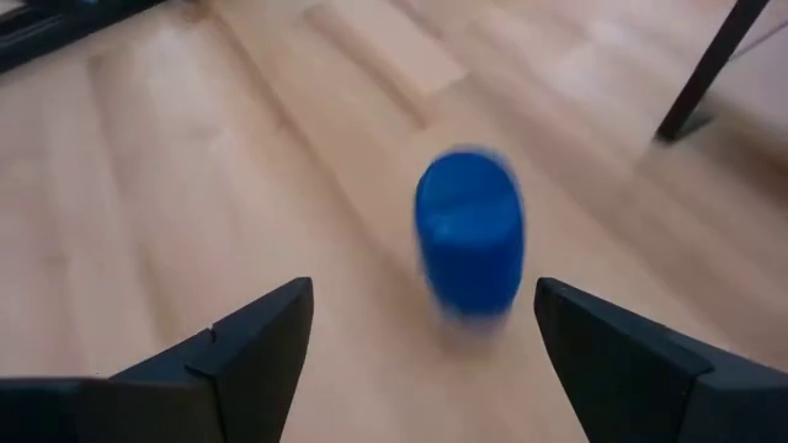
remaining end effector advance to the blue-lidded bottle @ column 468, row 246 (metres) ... 0.030
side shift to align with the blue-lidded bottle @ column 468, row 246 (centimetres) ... right 1.6
